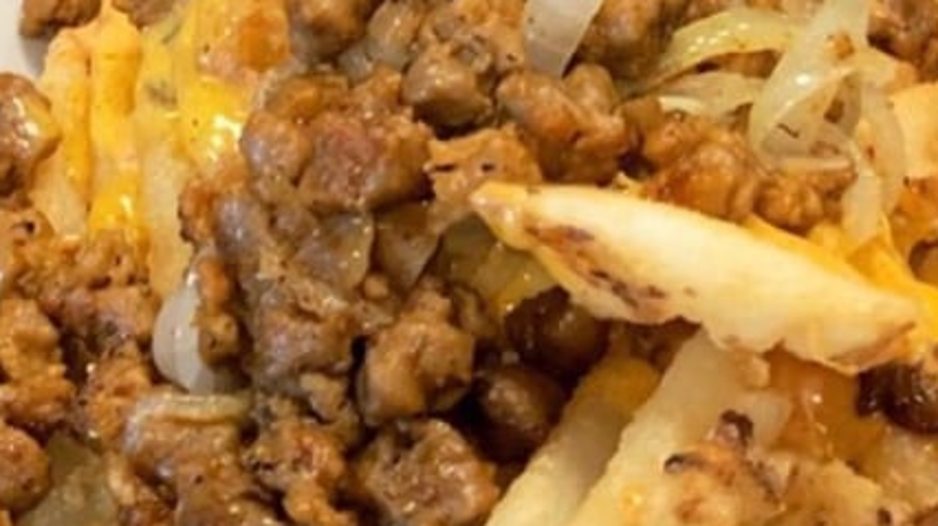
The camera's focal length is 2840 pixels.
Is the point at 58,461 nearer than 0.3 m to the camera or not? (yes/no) no
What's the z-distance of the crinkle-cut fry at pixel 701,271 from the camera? approx. 33.0 cm
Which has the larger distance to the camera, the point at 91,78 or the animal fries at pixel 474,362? the point at 91,78
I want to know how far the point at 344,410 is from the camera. approx. 35.3 cm
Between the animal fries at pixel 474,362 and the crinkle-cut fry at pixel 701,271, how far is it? approx. 3.7 cm
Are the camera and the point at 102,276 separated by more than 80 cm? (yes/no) no
